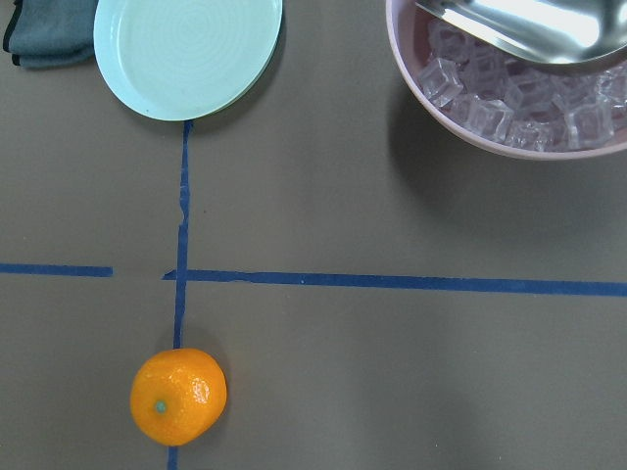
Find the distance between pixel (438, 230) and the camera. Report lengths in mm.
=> 360 millimeters
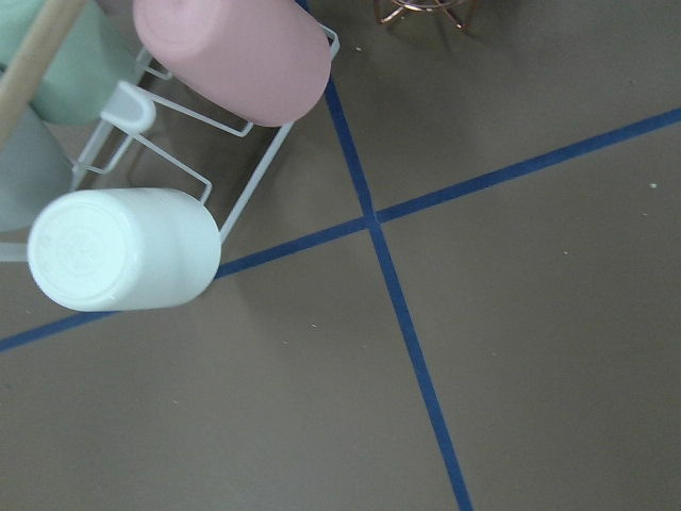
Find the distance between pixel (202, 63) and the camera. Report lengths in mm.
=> 235 millimeters
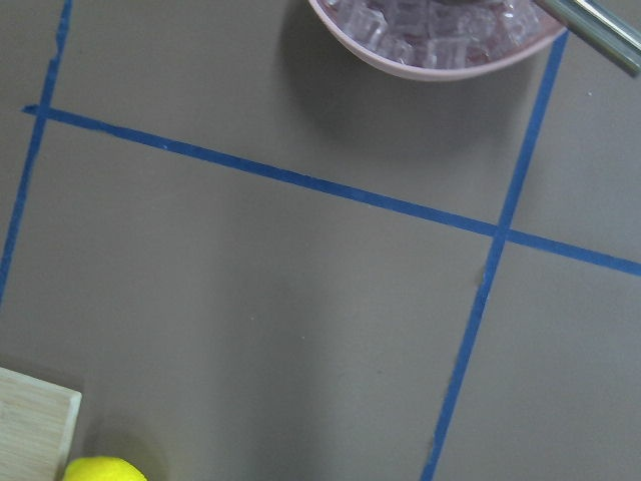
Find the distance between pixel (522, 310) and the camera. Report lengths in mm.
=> 379 millimeters
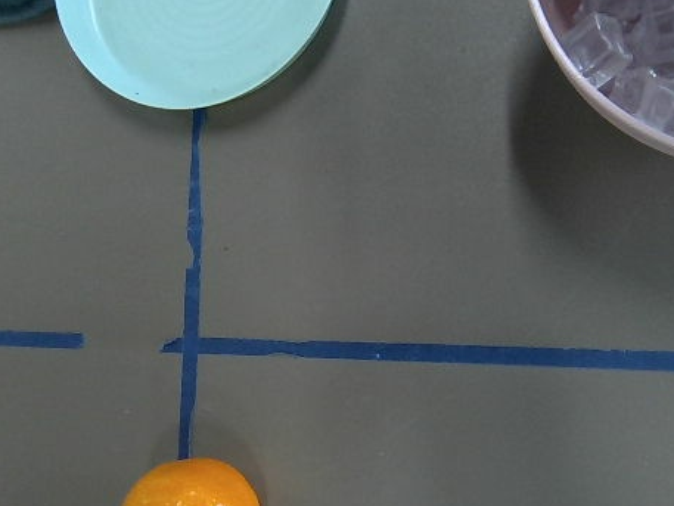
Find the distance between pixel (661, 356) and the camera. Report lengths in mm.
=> 335 millimeters
